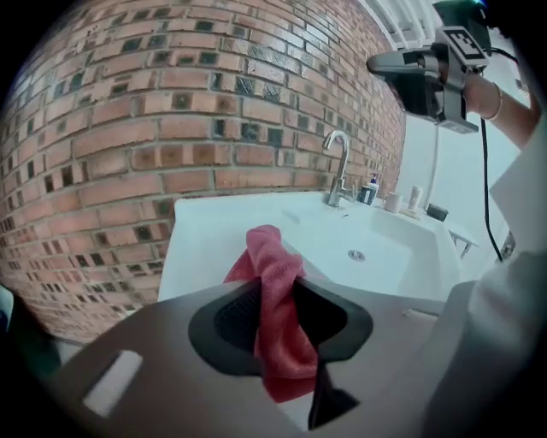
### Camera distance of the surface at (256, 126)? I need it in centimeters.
29.6cm

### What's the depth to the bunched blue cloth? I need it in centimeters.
I don't see a bunched blue cloth.

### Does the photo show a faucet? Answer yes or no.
yes

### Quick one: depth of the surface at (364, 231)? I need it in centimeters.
48.0cm

